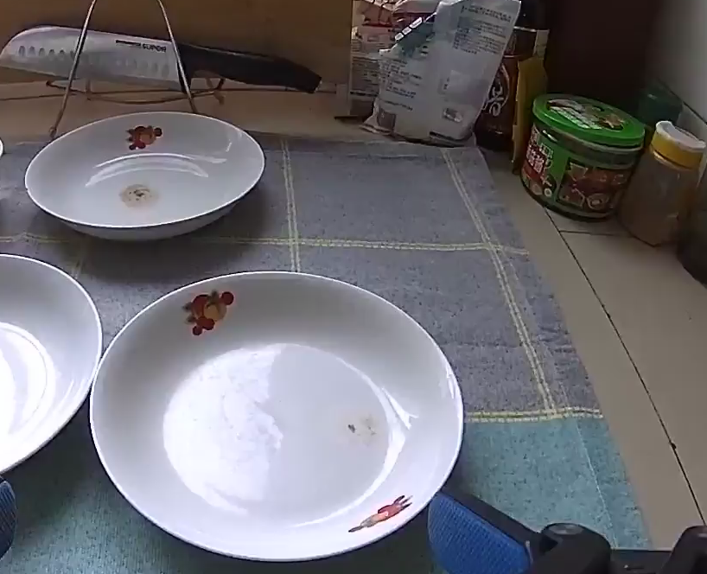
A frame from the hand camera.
Prompt: Could you tell me how far apart the spot at x=340, y=481 and the spot at x=80, y=36 really are? Roughly is fine.
Response: Best guess: 447 mm.

Prompt: Compute the depth of the spot at x=80, y=36 in camera coordinates. Roughly is fine.
Response: The spot at x=80, y=36 sits about 511 mm away.

Prompt: Is the spot at x=431, y=84 nearer to the point the photo was taken from than the spot at x=340, y=481?
Response: no

Prompt: which is deeper the spot at x=607, y=303 or the spot at x=316, y=180
Response: Looks like the spot at x=316, y=180.

Prompt: Looking at this photo, what's the depth of the spot at x=404, y=41? Roughly is fine.
Response: The camera is 559 mm from the spot at x=404, y=41.

Prompt: How far is the spot at x=46, y=291 from where the picture was taken? Roughly is fine.
Response: The camera is 352 mm from the spot at x=46, y=291.

